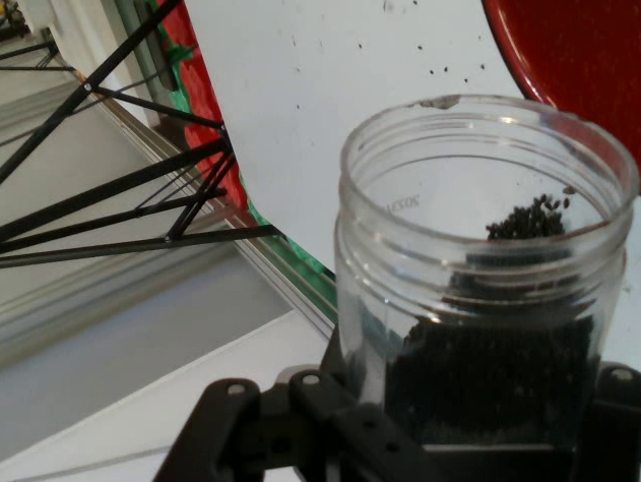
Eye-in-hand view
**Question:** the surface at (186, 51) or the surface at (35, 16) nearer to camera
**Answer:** surface at (186, 51)

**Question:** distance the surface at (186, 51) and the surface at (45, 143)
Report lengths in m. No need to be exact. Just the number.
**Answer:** 1.1

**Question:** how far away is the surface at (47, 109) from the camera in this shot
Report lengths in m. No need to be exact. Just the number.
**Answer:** 2.4

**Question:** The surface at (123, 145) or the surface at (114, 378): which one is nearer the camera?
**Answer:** surface at (114, 378)

